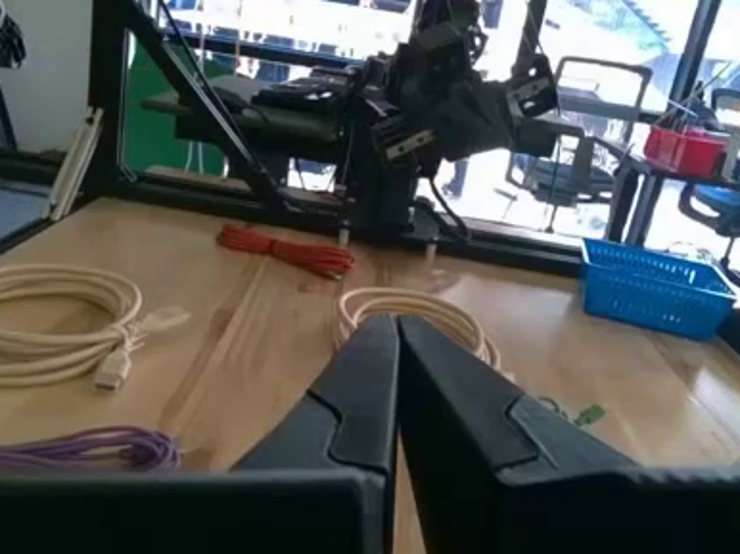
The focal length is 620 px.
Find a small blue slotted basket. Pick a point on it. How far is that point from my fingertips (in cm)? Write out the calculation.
Where the fingertips would meet: at (405, 338), depth ~ 10.9 cm
Small blue slotted basket: at (658, 290), depth ~ 65.2 cm
Ahead = object depth - fingertip depth = 65.2 - 10.9 = 54.3 cm
Right of the fingertips ~ 32.0 cm
Down from the fingertips ~ 4.3 cm
Straight-line distance = sqrt(ahead**2 + right**2 + down**2) = sqrt(54.3**2 + 32.0**2 + 4.3**2) = 63.2 cm
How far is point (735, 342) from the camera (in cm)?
65.0
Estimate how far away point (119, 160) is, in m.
0.773
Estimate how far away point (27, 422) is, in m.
0.363
